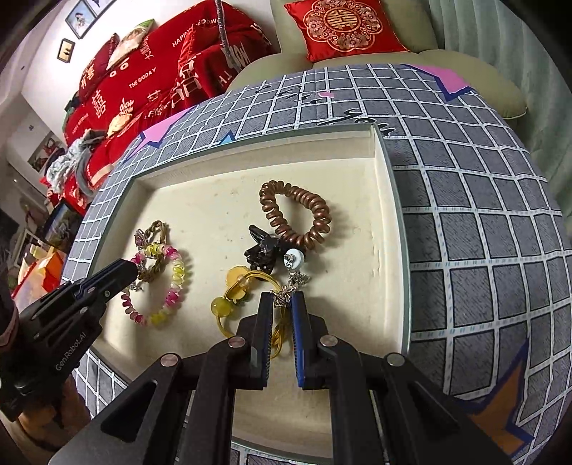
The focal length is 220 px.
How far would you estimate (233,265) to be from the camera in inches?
6.25

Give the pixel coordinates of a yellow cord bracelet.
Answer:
(223, 306)

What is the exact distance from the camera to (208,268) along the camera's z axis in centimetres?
16.5

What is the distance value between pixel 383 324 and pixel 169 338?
0.154 meters

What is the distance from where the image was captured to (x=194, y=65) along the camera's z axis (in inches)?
22.48

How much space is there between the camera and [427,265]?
0.118m

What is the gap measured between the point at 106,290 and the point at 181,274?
67 millimetres

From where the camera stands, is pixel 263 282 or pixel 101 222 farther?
pixel 101 222

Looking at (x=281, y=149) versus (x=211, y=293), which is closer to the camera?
(x=211, y=293)

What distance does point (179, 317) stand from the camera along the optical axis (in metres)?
0.153

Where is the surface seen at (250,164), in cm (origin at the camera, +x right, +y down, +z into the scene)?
(-2.8, -7.7, 20.0)

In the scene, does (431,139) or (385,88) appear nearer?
(431,139)

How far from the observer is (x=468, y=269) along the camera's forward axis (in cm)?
10.5

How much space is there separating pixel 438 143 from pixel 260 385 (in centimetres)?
23.7

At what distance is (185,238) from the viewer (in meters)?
0.190

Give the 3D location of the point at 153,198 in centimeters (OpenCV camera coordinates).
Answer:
(-16.4, -6.0, 24.7)

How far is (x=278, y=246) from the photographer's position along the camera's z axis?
137mm

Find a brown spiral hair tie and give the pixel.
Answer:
(297, 211)

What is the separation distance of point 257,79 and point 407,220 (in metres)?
0.606

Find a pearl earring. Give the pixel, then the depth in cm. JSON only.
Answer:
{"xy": [295, 258], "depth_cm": 13.4}
